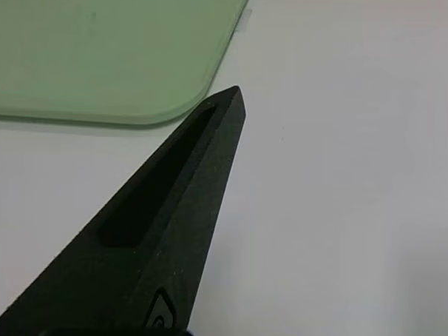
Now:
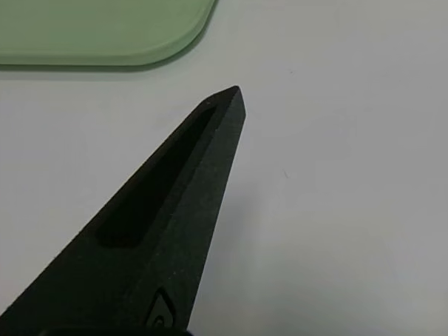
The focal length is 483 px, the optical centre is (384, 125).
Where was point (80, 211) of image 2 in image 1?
hidden
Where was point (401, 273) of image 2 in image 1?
[360, 324]
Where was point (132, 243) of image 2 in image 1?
on the gripper
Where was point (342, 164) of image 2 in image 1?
[316, 225]
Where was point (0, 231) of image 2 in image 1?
[11, 269]
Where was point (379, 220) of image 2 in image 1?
[345, 276]
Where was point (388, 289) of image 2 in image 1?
out of view
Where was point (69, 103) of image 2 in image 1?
[78, 154]
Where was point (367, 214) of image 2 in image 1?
[334, 271]
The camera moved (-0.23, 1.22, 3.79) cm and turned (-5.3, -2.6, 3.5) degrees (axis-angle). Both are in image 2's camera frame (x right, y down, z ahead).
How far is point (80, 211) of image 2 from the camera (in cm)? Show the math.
Match in image 1: hidden, so can't triangulate
Depth ~ 19.1 cm
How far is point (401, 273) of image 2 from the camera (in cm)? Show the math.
Match in image 1: (360, 324)
Lens distortion: small
With the camera's turn undone = (360, 324) rotated by (5.3, 2.6, -3.5) degrees = (393, 274)
Parallax in x = 393 - 401 = -8 px, too small to triangulate
Depth ~ 17.5 cm
